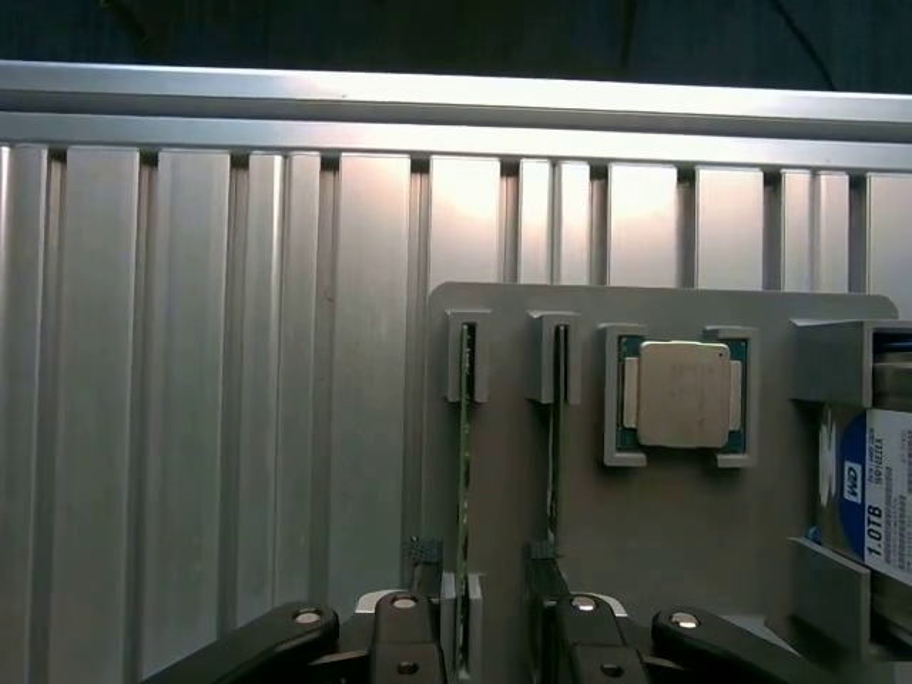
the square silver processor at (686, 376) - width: 0.04 meters.
